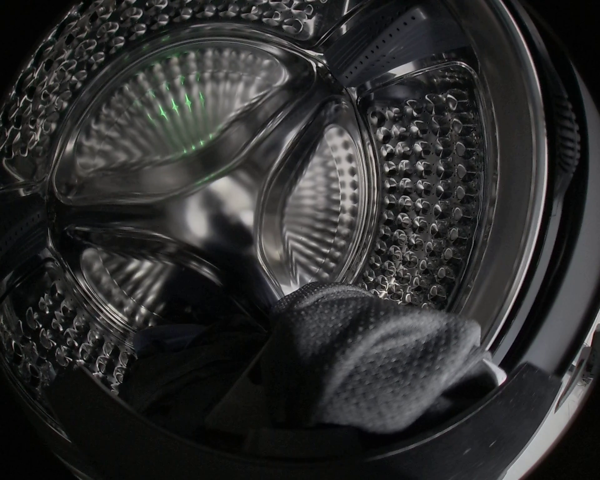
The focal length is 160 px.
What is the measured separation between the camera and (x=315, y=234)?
9.91 inches

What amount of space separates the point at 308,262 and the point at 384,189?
0.176 metres

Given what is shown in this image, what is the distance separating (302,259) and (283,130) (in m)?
0.177

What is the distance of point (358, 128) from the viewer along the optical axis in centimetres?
21.8

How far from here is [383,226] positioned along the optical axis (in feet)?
0.870

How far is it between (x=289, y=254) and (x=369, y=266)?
0.158 metres

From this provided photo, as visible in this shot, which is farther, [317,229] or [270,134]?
[317,229]

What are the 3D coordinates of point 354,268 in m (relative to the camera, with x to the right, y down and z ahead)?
(0.103, 0.054, 0.289)

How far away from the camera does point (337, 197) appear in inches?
10.21

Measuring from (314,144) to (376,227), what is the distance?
6.96 inches

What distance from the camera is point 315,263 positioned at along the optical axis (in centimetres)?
26.5

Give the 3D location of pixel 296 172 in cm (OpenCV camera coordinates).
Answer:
(-0.4, -8.3, 19.2)

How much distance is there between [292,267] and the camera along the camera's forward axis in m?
0.234

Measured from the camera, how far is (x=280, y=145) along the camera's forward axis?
16.8 cm

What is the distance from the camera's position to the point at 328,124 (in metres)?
0.199

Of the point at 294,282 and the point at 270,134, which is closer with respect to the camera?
the point at 270,134

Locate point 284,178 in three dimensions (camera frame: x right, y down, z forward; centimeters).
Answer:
(-1.7, -7.2, 18.4)

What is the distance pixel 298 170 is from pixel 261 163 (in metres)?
0.050

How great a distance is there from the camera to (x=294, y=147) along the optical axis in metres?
0.179

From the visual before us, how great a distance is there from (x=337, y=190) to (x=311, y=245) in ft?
0.324
